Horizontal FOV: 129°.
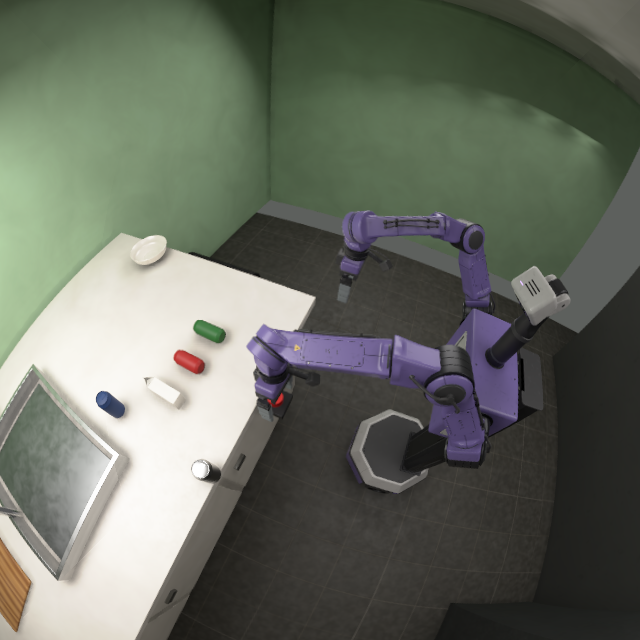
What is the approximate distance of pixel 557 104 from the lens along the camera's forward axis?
1.31 metres

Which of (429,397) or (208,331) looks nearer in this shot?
(429,397)

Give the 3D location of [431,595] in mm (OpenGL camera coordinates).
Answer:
(698, -1725, -1072)

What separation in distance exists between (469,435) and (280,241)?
8.904ft

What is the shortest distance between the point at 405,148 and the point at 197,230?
2.13 metres

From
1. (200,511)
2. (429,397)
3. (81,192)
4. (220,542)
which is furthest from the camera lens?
(220,542)

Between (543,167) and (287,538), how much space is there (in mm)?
3610

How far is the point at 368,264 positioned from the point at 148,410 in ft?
7.83

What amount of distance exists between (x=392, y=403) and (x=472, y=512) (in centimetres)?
101.4

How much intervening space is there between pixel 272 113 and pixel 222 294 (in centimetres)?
248.2

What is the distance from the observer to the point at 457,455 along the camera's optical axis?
0.54 metres

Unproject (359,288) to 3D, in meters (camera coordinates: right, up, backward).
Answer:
(0.361, 0.288, -2.564)

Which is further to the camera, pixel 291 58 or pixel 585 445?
pixel 291 58

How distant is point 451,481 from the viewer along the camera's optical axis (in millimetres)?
1568

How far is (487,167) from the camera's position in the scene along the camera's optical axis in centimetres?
211.6

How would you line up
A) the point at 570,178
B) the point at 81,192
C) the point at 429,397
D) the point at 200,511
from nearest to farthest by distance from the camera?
the point at 429,397 → the point at 200,511 → the point at 81,192 → the point at 570,178

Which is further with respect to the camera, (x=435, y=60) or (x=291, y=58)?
(x=291, y=58)

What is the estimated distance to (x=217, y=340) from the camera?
3.366 feet

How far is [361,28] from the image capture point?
1530 millimetres

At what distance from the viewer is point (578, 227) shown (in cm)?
200.0

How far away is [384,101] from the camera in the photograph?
6.711 feet

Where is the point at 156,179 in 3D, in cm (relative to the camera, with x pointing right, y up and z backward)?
(-116.7, 100.3, -161.8)

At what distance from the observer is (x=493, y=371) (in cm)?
65.0
